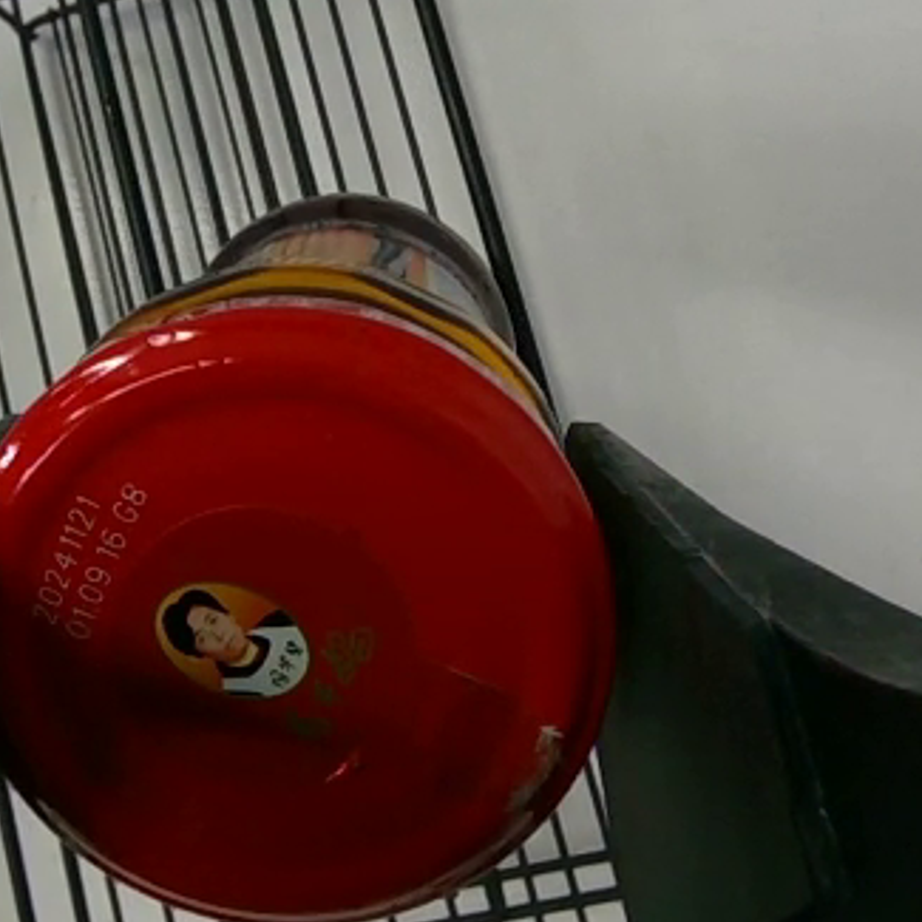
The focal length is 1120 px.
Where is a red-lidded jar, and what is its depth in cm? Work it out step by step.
Pixel: (293, 580)
Edge pixels: (157, 301), (405, 905)
Size in the image = sqrt((405 - 157)^2 + (905 - 301)^2) = 653 px
True size: about 6.7 cm
Depth = focal length * true size / size in the image = 1120 * 6.7 / 653 = 11.5 cm
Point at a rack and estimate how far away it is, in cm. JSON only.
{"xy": [154, 26], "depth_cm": 53.8}
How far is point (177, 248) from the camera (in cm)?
52.4
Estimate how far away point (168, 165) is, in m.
0.53
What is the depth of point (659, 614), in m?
0.10
